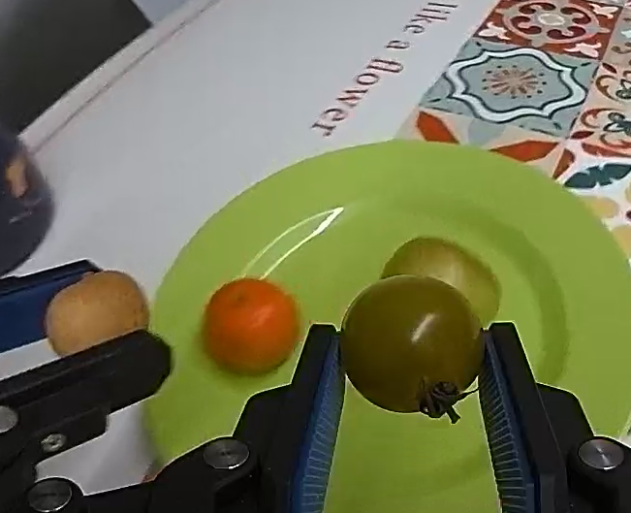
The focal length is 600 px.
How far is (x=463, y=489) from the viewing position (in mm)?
205

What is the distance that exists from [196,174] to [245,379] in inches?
6.29

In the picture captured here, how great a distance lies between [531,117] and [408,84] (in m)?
0.089

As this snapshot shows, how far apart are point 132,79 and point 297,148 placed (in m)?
0.197

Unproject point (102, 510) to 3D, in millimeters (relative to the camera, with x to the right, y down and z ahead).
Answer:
(-31, 37, 77)

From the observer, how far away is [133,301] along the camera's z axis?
0.148 m

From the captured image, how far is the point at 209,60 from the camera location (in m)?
0.465

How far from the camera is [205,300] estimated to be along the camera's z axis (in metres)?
0.284

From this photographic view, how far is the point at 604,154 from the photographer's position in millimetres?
309

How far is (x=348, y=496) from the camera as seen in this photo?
0.710 ft

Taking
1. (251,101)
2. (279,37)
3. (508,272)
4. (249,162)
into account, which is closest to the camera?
(508,272)

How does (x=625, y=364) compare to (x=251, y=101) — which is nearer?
(x=625, y=364)

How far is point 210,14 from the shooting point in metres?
0.526

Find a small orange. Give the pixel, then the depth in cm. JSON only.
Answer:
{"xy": [250, 323], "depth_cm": 24.7}

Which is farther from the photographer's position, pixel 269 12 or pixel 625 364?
pixel 269 12

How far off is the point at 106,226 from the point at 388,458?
22.9cm

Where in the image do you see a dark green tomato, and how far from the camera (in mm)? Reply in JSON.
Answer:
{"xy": [412, 343], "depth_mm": 108}

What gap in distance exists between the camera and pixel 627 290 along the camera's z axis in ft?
0.754

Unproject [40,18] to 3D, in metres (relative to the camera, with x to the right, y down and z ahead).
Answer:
(-0.271, -0.213, 0.496)
